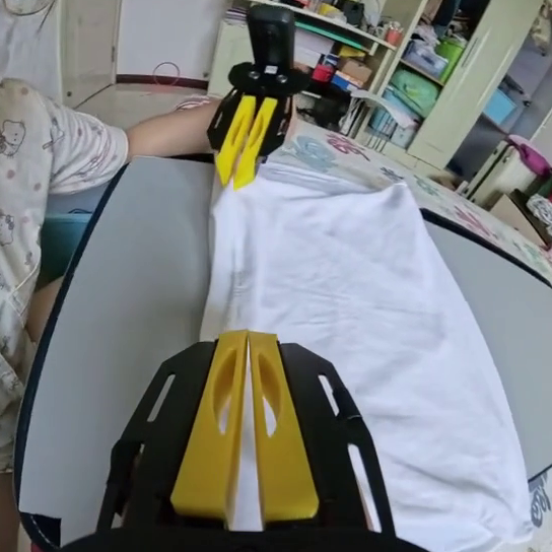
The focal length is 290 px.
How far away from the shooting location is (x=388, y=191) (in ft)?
2.77

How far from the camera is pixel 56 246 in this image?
2.688ft

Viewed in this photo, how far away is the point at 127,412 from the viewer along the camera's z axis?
280 mm

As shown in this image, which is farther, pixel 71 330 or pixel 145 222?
pixel 145 222

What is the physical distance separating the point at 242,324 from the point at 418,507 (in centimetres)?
35.9

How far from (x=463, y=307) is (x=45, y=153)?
99.4 cm

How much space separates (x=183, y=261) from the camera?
0.46m

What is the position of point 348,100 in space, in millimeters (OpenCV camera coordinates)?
(950, -2265, 3385)

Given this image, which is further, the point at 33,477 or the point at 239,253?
the point at 239,253

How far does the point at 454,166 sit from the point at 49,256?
5584mm

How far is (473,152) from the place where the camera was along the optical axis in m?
4.00

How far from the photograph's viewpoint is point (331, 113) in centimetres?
368.1

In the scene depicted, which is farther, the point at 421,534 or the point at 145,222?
the point at 145,222

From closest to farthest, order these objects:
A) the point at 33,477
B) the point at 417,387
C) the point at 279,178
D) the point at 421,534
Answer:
1. the point at 33,477
2. the point at 421,534
3. the point at 417,387
4. the point at 279,178

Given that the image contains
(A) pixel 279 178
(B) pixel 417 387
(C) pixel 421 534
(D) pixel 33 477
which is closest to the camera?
(D) pixel 33 477

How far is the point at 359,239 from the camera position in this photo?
621 millimetres

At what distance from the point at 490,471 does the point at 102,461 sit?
622 millimetres

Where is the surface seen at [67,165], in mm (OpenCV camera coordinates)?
(-478, -289, 559)

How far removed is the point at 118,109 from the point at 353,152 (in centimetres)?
344.9

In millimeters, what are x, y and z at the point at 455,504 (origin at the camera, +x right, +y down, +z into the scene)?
(287, 320, 296)

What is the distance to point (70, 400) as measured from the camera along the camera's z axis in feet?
0.88

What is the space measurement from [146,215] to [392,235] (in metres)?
0.56

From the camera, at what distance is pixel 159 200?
555mm
